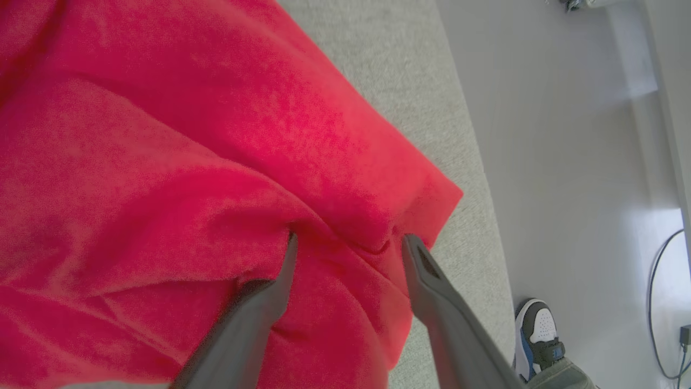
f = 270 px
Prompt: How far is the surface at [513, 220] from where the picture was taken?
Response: It's 0.596m away.

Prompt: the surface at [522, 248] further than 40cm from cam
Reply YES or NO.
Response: YES

